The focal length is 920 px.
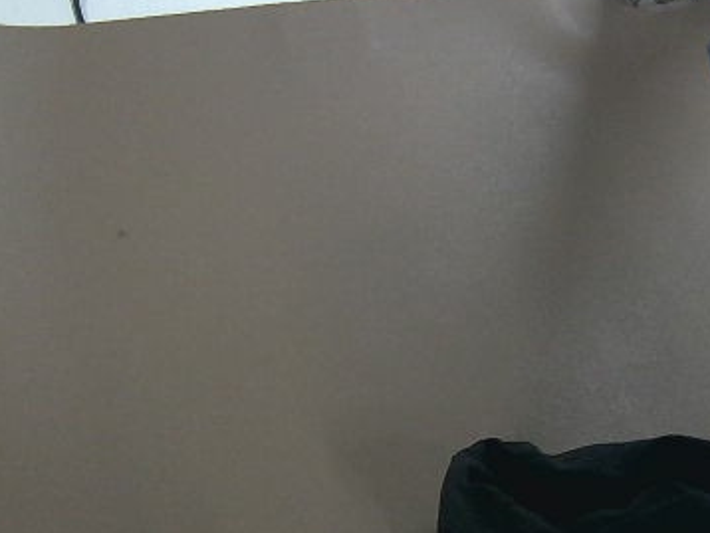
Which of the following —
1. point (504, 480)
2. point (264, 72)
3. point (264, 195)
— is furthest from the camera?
point (264, 72)

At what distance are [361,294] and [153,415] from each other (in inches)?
3.58

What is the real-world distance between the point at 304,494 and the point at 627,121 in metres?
0.22

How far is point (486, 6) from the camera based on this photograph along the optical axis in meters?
0.45

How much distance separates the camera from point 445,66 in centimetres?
42.6

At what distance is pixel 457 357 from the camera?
1.140 feet

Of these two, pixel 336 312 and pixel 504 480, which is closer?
pixel 504 480

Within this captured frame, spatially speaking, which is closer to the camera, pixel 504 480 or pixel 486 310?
pixel 504 480

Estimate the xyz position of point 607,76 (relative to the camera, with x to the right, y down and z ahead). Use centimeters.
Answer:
(11.6, -8.7, 42.6)

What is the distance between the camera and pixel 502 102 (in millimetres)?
416

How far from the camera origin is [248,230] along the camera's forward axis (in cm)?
37.4

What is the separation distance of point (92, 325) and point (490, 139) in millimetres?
184

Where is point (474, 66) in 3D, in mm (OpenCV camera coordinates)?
(55, -91, 426)

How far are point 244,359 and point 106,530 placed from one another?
7.7 centimetres

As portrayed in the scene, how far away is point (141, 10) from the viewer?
22.99 inches

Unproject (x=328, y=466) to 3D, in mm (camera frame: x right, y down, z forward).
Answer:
(-9, 71, 322)

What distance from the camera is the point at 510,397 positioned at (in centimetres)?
33.9

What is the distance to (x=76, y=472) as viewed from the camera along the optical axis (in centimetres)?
31.8

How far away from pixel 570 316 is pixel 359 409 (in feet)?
0.30

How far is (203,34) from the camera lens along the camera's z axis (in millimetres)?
429

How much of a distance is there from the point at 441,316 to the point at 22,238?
0.543 ft

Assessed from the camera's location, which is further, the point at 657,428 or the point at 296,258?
the point at 296,258

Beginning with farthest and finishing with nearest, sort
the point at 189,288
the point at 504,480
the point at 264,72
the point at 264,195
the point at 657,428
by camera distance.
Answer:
1. the point at 264,72
2. the point at 264,195
3. the point at 189,288
4. the point at 657,428
5. the point at 504,480
